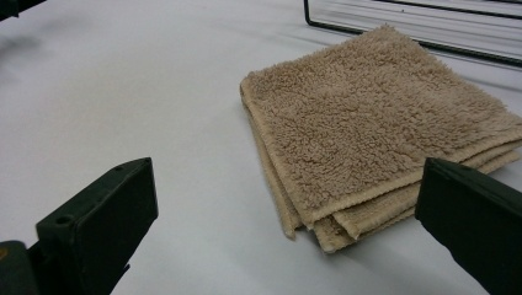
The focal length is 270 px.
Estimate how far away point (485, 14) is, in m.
0.224
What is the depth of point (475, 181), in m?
0.071
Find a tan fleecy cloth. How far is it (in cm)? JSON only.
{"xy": [360, 108], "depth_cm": 16.7}
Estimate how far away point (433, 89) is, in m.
0.167
